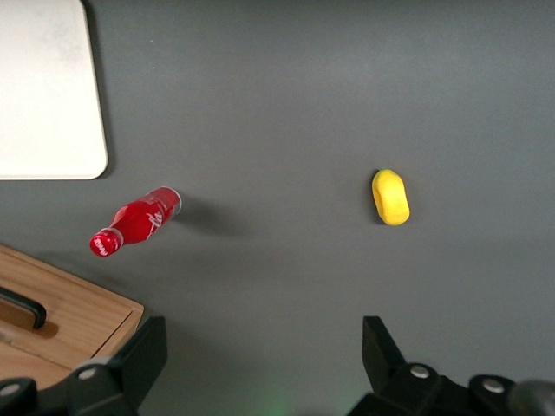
Distance of the point at (69, 120) from the lens?
Answer: approximately 49.8 cm
Distance of the point at (23, 292) from the lens?
Answer: approximately 49.1 cm
Distance of the point at (383, 356) from the lens?
Answer: approximately 10.5 cm
Distance of the point at (365, 244) from the lens?
Answer: approximately 54.0 cm
Distance of the point at (235, 341) from the lens?
Answer: approximately 59.9 cm
Distance of the point at (442, 275) from the lens?
Answer: approximately 55.1 cm
Need depth of the point at (132, 141) from the camera.
Answer: approximately 50.6 cm
Estimate the real-world distance between the point at (383, 356) and the point at (442, 275).
Answer: approximately 50.8 cm
